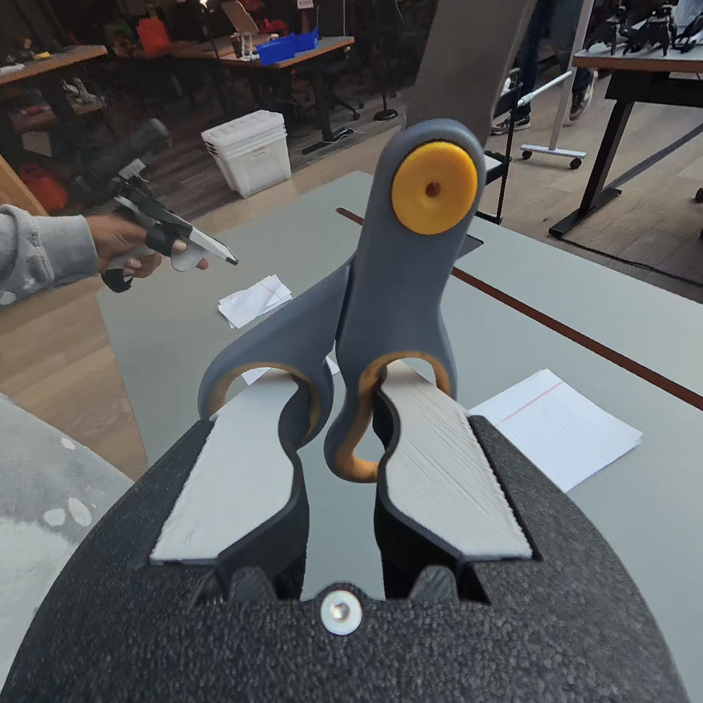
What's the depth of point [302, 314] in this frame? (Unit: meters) 0.103 meters.
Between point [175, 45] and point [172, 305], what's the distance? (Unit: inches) Somewhere around 221.6 inches.
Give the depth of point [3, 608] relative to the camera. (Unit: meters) It's roughly 0.152 meters from the lens.
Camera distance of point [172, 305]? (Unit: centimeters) Approximately 74.7 centimeters.
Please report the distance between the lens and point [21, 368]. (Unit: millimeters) 1934 millimeters from the camera.
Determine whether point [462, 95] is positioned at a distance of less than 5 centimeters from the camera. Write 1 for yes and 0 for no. 0
